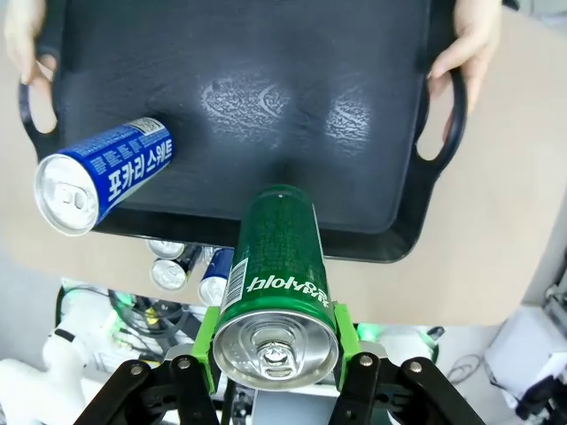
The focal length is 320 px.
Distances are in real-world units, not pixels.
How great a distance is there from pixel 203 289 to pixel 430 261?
1.232 feet

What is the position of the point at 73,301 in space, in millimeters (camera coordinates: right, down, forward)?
(-580, 222, 736)

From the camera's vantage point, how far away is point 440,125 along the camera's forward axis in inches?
16.66

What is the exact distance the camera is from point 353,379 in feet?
0.287

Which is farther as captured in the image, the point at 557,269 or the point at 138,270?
the point at 557,269

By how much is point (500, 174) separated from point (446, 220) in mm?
123

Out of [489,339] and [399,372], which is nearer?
[399,372]

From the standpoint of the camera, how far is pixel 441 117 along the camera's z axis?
41.8 cm

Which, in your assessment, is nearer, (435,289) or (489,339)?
(435,289)

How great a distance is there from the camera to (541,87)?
0.376m

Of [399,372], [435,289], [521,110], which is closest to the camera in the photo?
[399,372]

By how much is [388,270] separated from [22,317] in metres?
2.893

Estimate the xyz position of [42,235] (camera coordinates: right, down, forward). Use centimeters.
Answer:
(-50.8, 3.2, 54.3)

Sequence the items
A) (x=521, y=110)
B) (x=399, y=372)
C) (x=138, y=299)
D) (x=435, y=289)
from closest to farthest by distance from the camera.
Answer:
(x=399, y=372), (x=521, y=110), (x=435, y=289), (x=138, y=299)

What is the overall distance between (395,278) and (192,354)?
19.27 inches

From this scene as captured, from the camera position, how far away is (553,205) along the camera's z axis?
0.458 metres

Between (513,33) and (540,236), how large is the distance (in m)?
0.379

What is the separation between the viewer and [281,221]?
16.8cm

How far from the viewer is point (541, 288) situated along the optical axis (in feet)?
5.137

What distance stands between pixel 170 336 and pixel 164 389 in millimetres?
775

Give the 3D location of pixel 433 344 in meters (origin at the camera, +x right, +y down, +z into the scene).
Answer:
(0.400, 0.332, 0.755)

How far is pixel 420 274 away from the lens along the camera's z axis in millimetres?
527

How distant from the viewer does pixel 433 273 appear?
525 mm
